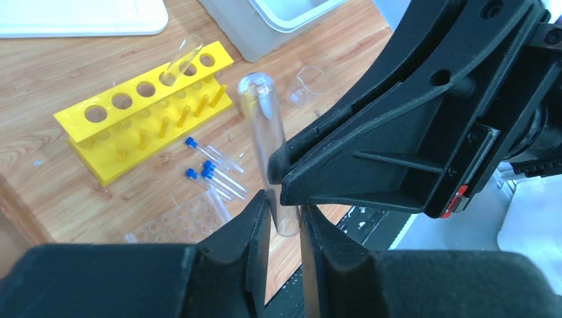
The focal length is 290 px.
**Question:** from the fingertips, is the yellow tube rack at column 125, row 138 under 0.2 m away
[a] Yes
[b] No
**Answer:** b

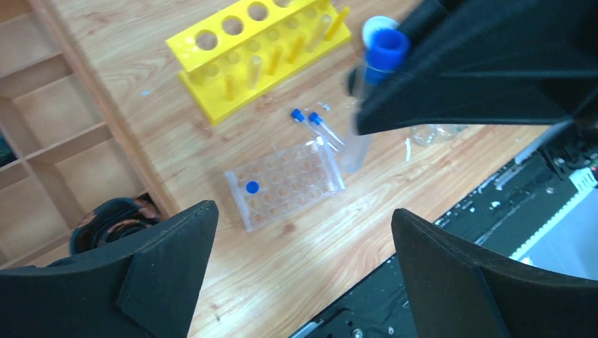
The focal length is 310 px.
**Question:** from the fingertips, is the yellow tube rack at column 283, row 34 under 0.22 m away
[a] Yes
[b] No
**Answer:** b

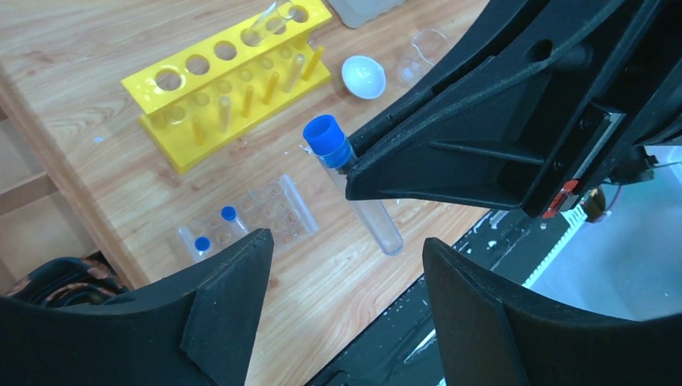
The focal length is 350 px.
**Question:** from the fingertips, is the small blue-capped tube at column 228, row 212 under 0.3 m away
[a] Yes
[b] No
**Answer:** a

